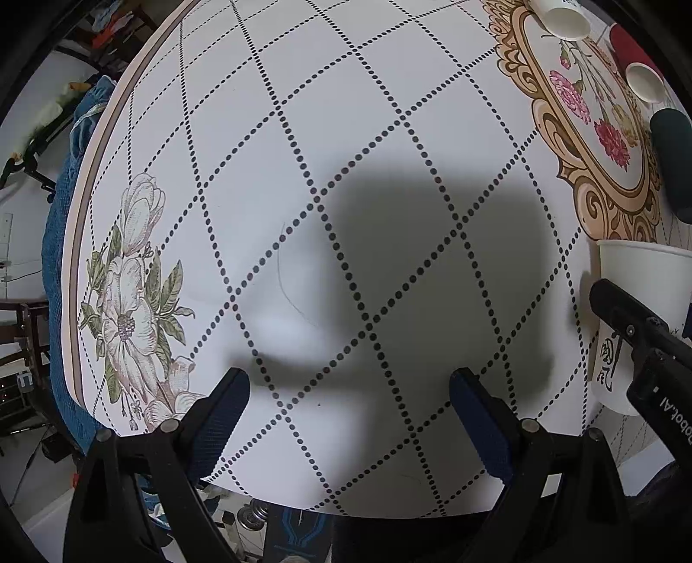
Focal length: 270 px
Query: Estimate how far from the lens point (487, 360) is.
Result: 5.1 inches
Query: Point (147, 383) is how far from the round table @ (346, 151)?
Result: 8.2 inches
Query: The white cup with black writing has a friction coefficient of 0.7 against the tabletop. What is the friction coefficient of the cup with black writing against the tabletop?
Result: Its friction coefficient against the tabletop is 0.7.
Query: Give me the range from the camera to the round table @ (346, 151).
Result: 5.0 inches
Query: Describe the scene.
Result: A wide-angle view looks down on a white tabletop with a dotted diamond pattern and printed flowers. Several cups stand along the right side, and two dark gripper fingers reach in from the bottom. Blue fabric and a cluttered room are visible beyond the table's left edge.
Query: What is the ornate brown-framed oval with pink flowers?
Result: It is a printed decoration on the table's surface.
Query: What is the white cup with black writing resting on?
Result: The patterned tabletop
